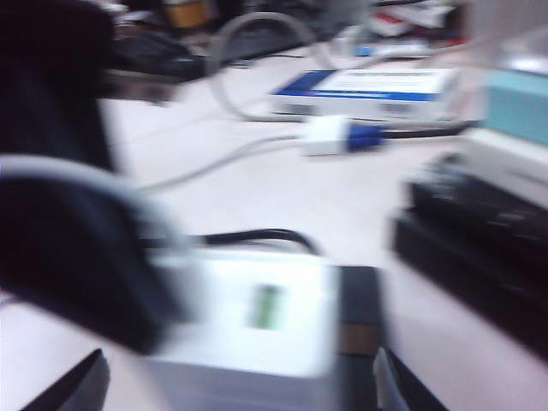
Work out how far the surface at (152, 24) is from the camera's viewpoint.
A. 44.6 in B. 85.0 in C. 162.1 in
A
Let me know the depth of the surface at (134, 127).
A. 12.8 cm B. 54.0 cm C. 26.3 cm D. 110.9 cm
B
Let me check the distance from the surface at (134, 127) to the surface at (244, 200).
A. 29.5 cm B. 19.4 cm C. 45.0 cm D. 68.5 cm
A
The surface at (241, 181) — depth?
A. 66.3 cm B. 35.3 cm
B
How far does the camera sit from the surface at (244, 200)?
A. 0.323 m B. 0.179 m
A
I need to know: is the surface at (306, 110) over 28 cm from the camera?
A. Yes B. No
A
